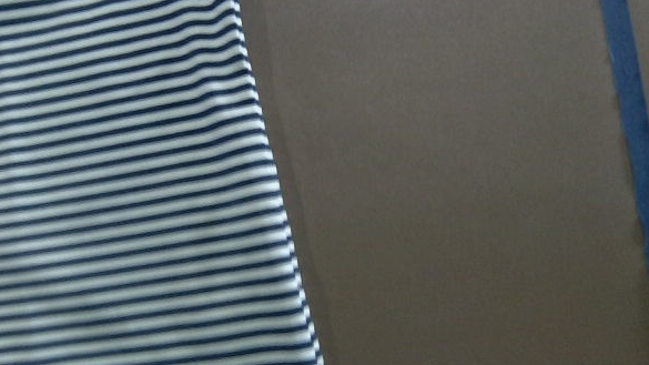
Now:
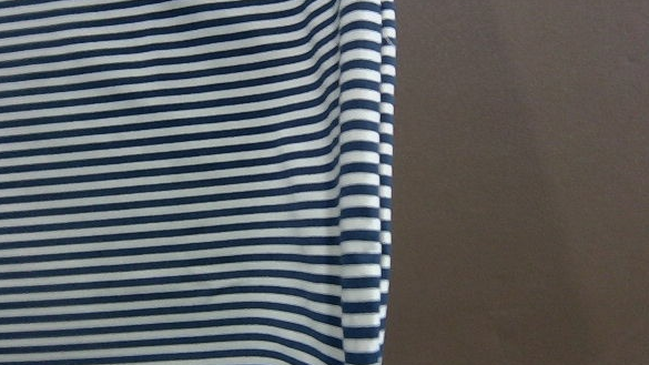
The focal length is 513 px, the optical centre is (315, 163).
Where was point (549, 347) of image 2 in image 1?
out of view
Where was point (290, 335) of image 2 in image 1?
out of view
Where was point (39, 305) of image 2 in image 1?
out of view
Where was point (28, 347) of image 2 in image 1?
out of view
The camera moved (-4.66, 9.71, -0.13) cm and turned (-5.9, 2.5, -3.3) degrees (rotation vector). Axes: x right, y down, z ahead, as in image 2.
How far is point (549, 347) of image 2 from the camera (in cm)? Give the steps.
Same point in image 1: out of view, so can't triangulate
Depth by eye ≈ 19.7 cm
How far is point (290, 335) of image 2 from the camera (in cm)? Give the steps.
Same point in image 1: out of view, so can't triangulate
Depth by eye ≈ 17.9 cm
